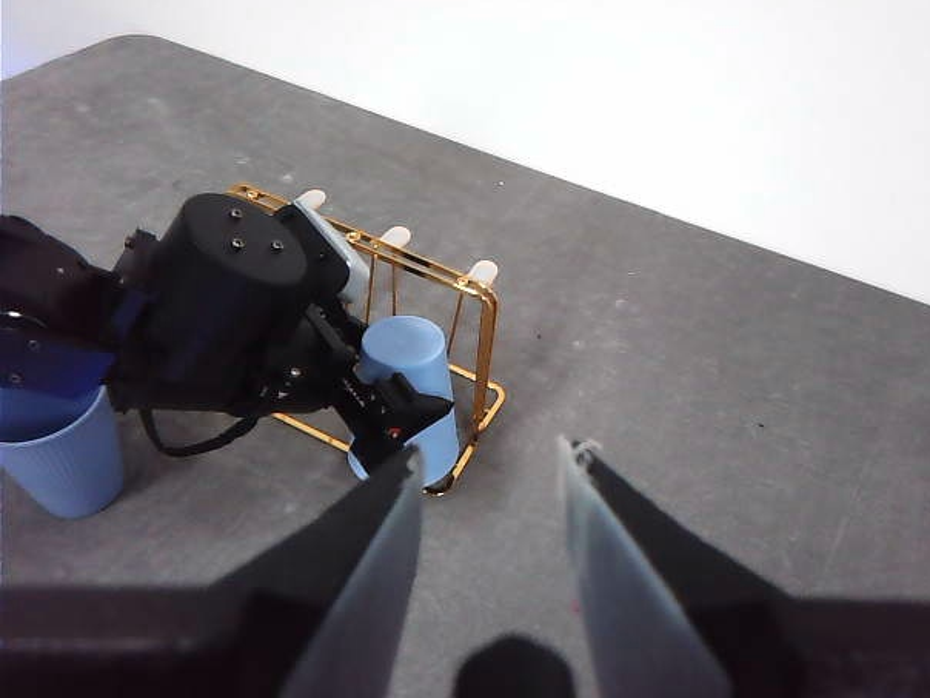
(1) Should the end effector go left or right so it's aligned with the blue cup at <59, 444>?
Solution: left
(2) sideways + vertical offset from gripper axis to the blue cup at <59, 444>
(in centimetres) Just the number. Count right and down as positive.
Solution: [-27.6, 15.3]
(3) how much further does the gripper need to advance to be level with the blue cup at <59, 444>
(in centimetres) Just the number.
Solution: 26.2
